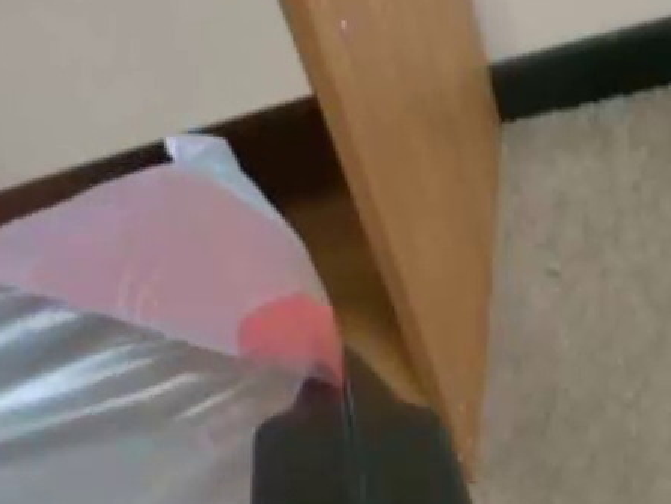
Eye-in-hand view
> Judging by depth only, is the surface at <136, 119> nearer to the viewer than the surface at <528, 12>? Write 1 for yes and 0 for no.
1
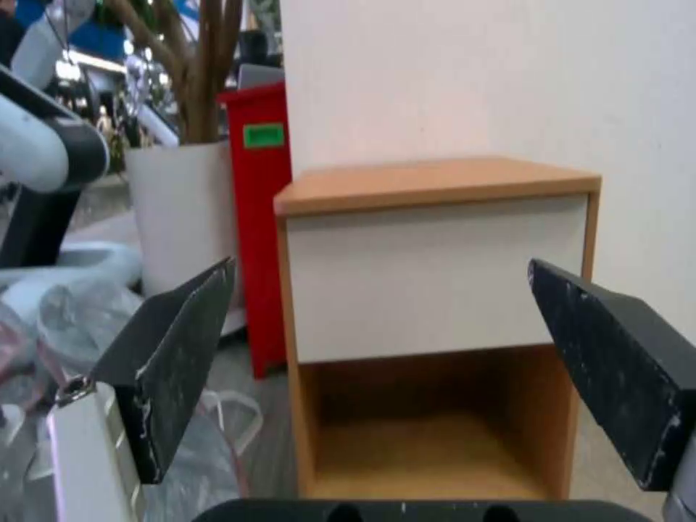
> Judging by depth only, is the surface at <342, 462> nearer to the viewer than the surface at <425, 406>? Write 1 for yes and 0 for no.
1
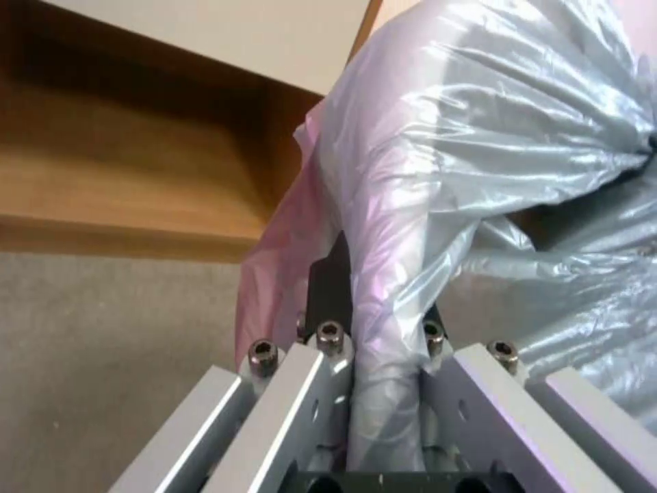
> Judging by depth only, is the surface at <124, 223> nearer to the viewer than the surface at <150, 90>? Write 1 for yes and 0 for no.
1
